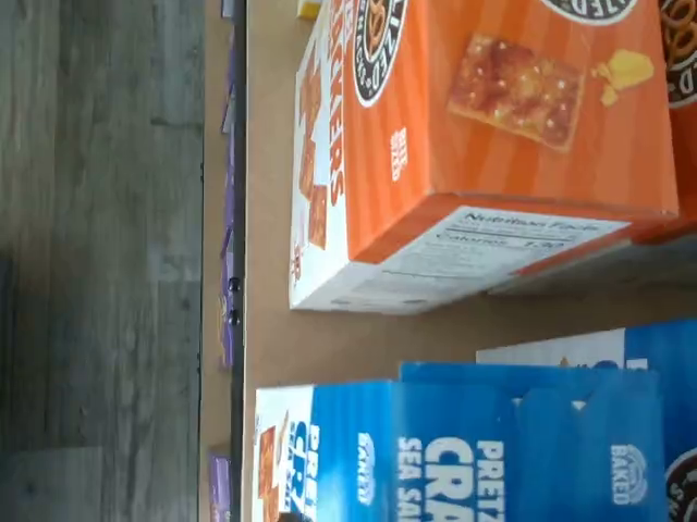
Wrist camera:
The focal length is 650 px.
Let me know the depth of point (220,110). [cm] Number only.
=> 106.1
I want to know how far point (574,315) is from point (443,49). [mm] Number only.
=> 265
